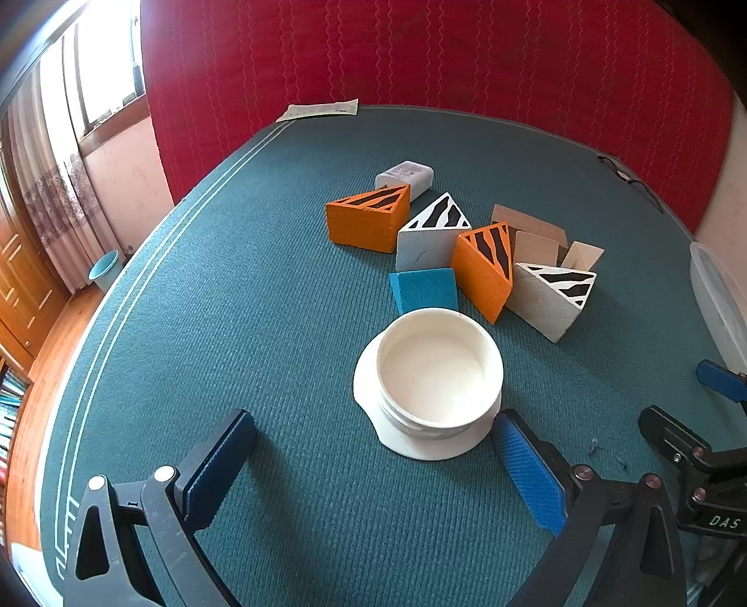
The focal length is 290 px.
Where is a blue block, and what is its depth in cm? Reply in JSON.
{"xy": [416, 289], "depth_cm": 13.5}
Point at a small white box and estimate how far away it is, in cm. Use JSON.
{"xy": [413, 173], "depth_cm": 19.5}
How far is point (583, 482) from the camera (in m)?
0.057
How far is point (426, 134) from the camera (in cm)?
32.3
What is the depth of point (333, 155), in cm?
27.1
